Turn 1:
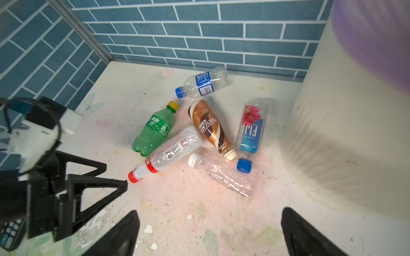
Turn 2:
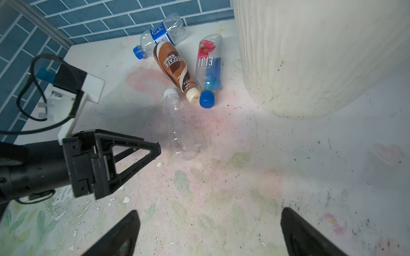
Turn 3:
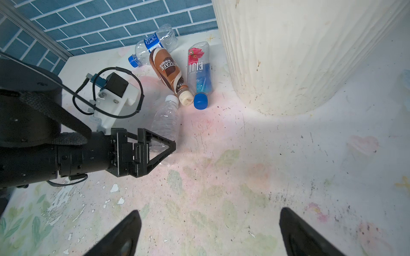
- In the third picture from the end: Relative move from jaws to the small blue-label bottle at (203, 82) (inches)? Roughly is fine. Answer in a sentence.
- The fingertips will meet the small blue-label bottle at (203, 82) after a gripper-frame move of 0 inches to the left, 1 inch up and 14 inches forward.
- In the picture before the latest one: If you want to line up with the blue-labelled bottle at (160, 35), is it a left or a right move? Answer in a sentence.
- Horizontally, the blue-labelled bottle at (160, 35) is offset from the gripper to the left.
